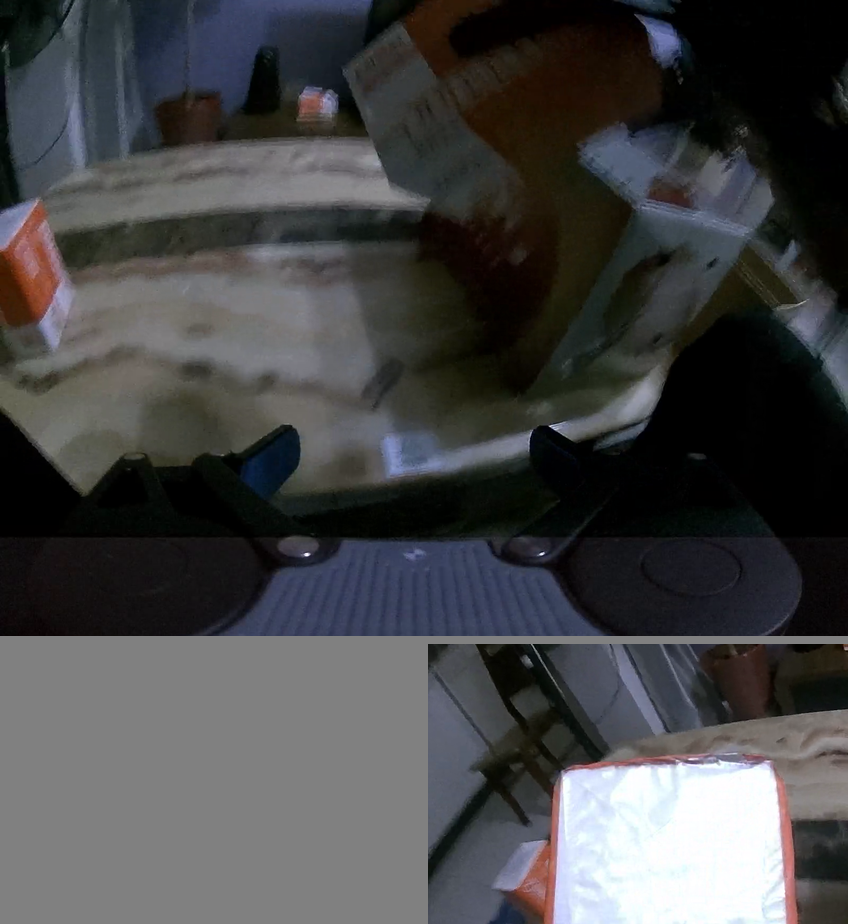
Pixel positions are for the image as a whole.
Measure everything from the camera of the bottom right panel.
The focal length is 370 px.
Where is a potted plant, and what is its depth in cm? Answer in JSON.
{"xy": [741, 674], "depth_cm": 123.8}
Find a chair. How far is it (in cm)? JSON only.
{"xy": [515, 754], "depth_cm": 145.0}
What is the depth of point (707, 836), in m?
0.09
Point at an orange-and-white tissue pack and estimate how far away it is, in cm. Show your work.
Position in the image: (669, 892)
Edge pixels: (548, 895), (795, 889)
Apparent size = sqrt((795 - 548)^2 + (895 - 889)^2) = 247 px
Actual size: about 6.4 cm
Depth = focal length * actual size / apparent size = 370 * 6.4 / 247 = 9.6 cm
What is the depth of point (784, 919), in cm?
8.9
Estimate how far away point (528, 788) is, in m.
2.17
